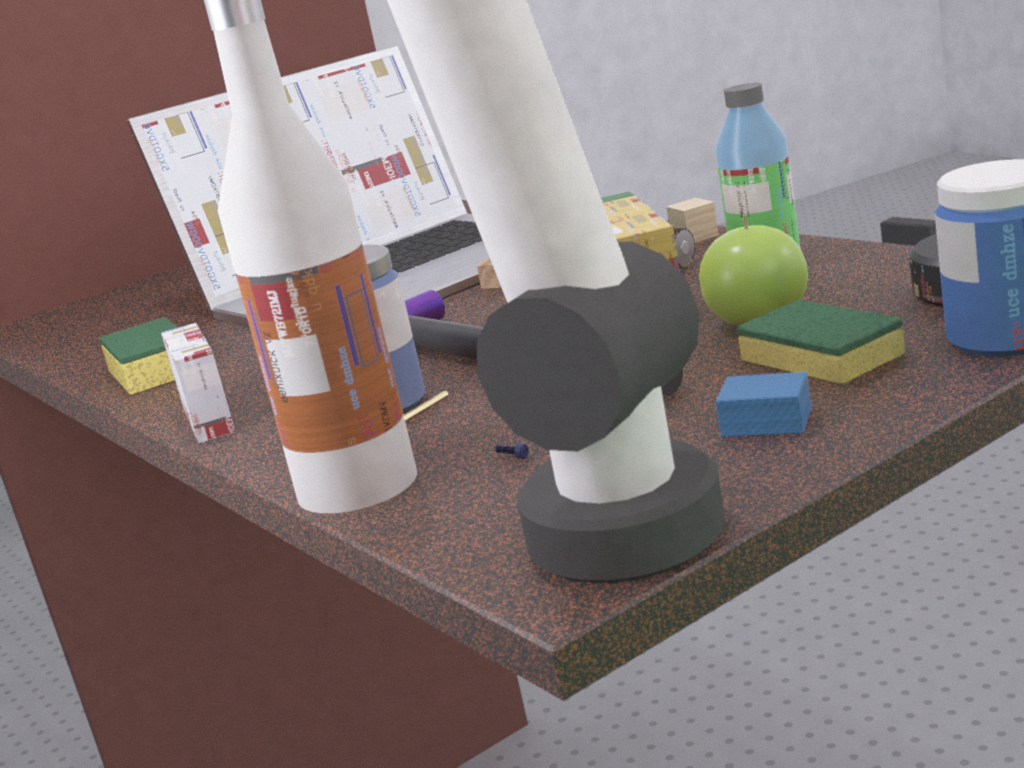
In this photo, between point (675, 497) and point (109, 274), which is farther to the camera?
point (109, 274)

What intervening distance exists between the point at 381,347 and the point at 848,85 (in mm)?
4070

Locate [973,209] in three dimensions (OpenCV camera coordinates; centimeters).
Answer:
(27.5, -10.4, 80.3)

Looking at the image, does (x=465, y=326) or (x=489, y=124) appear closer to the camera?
(x=489, y=124)

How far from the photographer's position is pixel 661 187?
14.303ft

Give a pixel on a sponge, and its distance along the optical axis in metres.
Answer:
[139, 356], 1.110 metres

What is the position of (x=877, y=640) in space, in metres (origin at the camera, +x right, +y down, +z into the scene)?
(0.548, 0.384, 2.020)

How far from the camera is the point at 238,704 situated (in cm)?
170.4

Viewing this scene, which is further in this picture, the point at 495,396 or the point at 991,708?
the point at 991,708

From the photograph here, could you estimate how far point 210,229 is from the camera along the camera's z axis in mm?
1306

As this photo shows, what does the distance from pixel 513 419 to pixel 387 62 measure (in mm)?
879

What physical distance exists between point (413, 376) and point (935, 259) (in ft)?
1.210

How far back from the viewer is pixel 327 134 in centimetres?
139.3

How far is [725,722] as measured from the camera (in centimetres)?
190.4

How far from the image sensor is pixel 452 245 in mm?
1337

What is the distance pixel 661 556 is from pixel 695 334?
0.114 meters

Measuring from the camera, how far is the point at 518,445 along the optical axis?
826 millimetres

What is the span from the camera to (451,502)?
2.588 ft

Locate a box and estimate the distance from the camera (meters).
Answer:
[198,383], 0.960 meters
